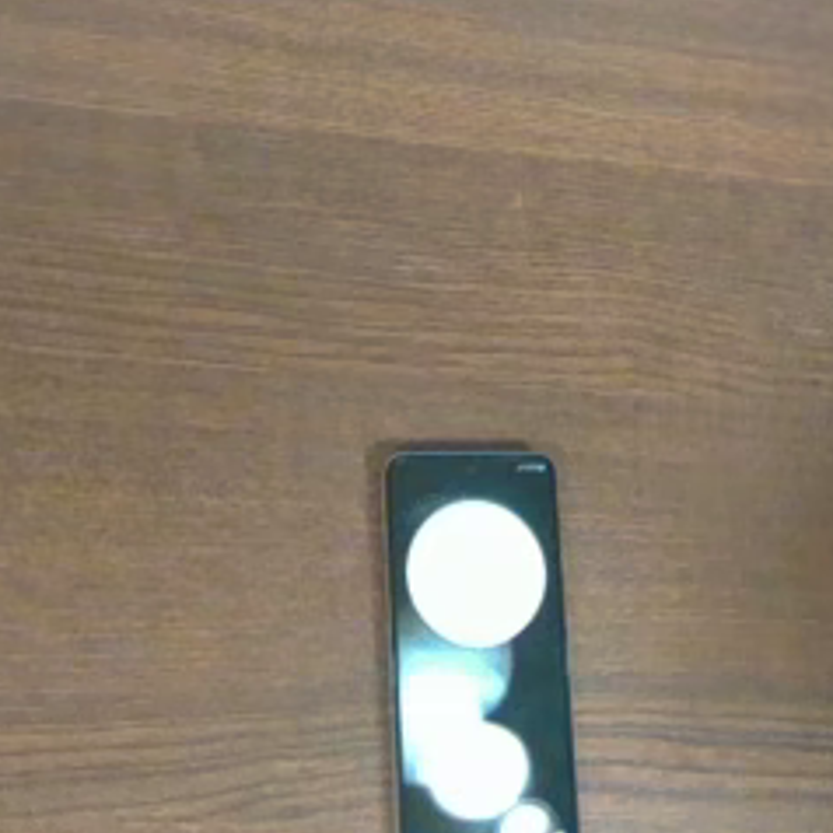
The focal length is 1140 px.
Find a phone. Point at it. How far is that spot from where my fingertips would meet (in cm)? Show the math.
Where the fingertips would meet: pixel (400, 814), depth: about 9.5 cm
Phone: pixel (474, 565), depth: about 44.9 cm
Forward = object depth - fingertip depth = 44.9 - 9.5 = 35.4 cm
Right of the fingertips: about 2.6 cm
Down from the fingertips: about 2.7 cm
Total distance = sqrt(forward^2 + right^2 + down^2) = sqrt(35.4^2 + 2.6^2 + 2.7^2) = 35.6 cm
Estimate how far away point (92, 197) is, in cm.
45.3
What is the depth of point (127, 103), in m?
0.465
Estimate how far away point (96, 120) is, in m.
0.461
